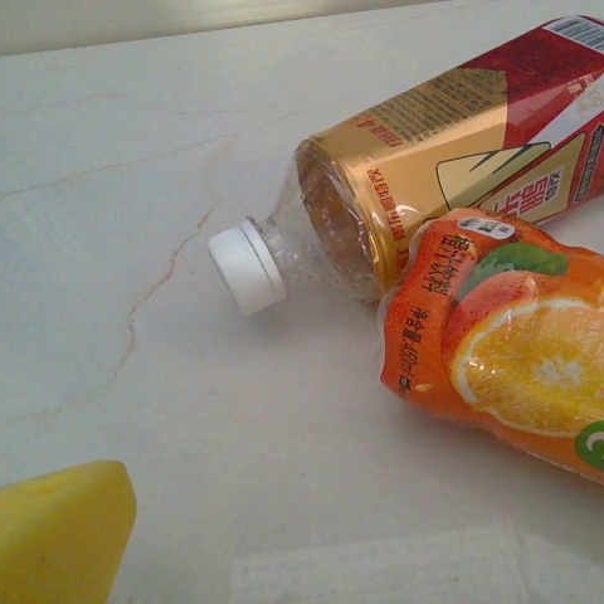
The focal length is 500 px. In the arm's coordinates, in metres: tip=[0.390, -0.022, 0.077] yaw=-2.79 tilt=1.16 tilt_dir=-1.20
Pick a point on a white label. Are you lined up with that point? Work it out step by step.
White label: at (585, 32)
Going straight down, the gripper lands at: (392, 566)
Offset right in the image ≈ 0.085 m
Offset up in the image ≈ 0.172 m
Image right, in the arm's axes = (cos(yaw), sin(yaw)) = (cos(-2.79), sin(-2.79)) = (-0.939, -0.344)
Image up, in the arm's axes = (-sin(yaw), cos(yaw)) = (0.344, -0.939)
Move = offset right * image right + offset up * image up = 0.085 * (-0.939, -0.344) + 0.172 * (0.344, -0.939) = (-0.021, -0.191) m
Goal = tip + move = (0.390, -0.022) + (-0.021, -0.191) = (0.369, -0.213) m
Length of the move = sqrt((-0.021)^2 + (-0.191)^2) = 0.192 m
Lined up (within 0.02 m)? 0.192 >= 0.02, so no
